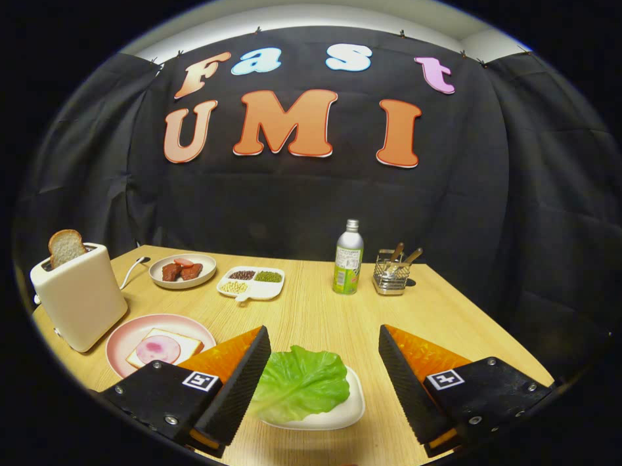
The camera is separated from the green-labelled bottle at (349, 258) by 0.487 meters.
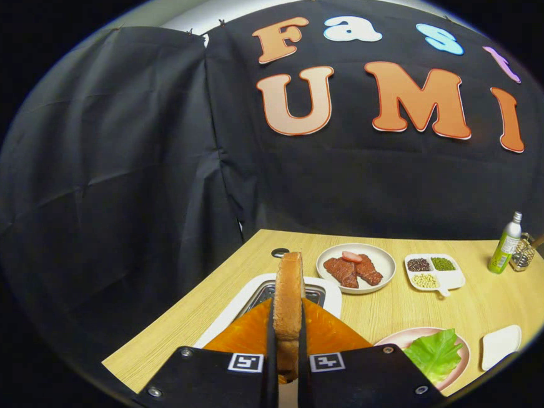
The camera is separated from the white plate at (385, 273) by 0.418 meters.
